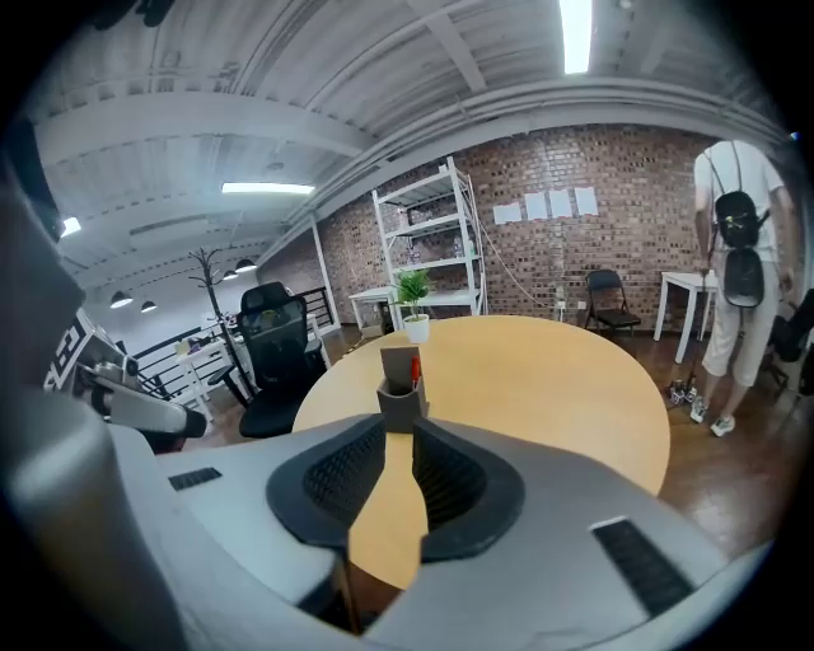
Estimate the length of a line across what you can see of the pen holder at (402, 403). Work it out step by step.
Actual span ~ 16.8 cm
Opposite edges: (393, 348), (408, 432)
Span in the image = sqrt((408 - 393)**2 + (432 - 348)**2) = 85 px
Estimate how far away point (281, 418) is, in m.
0.834
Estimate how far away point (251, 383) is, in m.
1.747
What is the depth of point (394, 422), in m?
0.353
